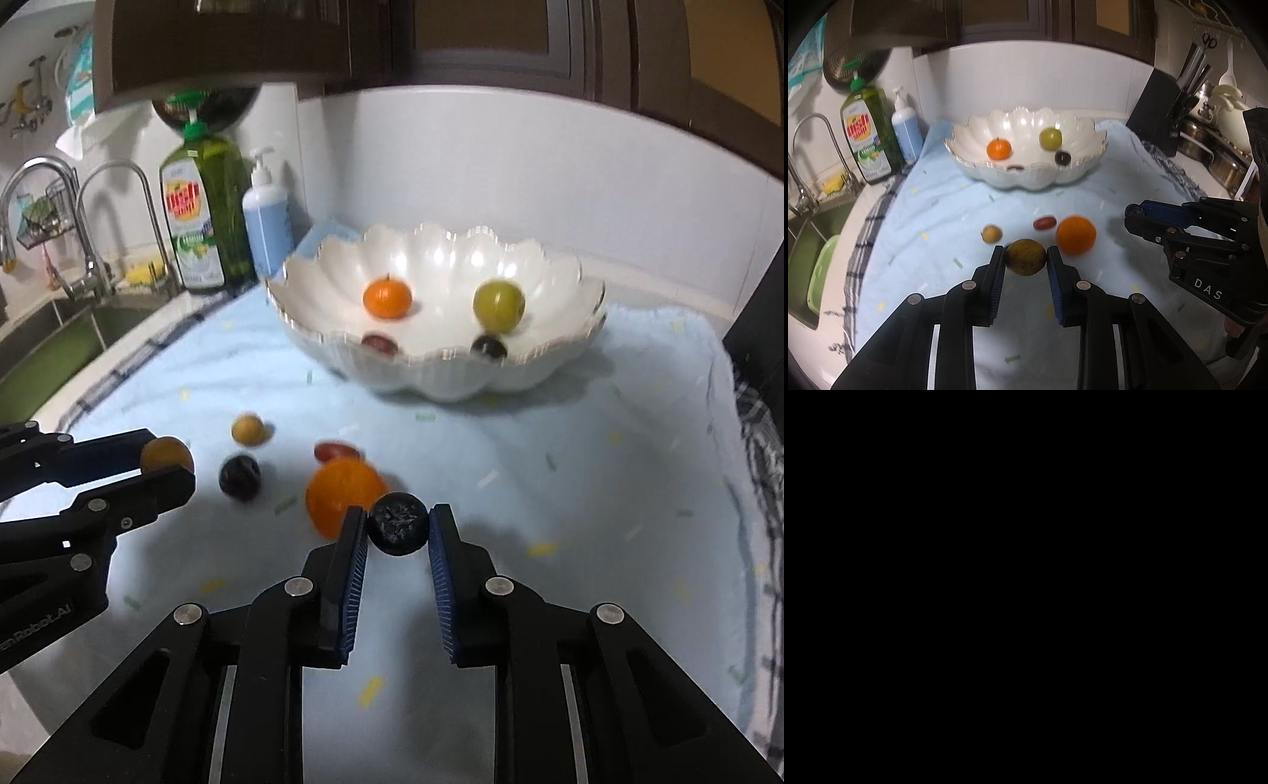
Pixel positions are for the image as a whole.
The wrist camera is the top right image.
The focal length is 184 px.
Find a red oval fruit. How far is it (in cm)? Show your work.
Location: (1044, 223)
Opposite edges: (1033, 226), (1056, 221)
Apparent size = √((1056 - 1033)² + (226 - 221)²) = 24 px
True size ≈ 2.9 cm
Distance from the camera = focal length · true size / apparent size = 184 · 2.9 / 24 = 22.2 cm
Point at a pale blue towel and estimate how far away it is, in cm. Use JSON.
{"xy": [938, 210], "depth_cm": 25.0}
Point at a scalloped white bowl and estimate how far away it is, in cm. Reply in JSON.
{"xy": [980, 171], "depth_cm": 23.1}
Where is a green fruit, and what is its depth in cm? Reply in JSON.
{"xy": [1050, 138], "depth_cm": 33.4}
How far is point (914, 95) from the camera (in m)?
0.319
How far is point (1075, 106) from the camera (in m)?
0.445
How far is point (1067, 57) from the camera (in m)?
0.341
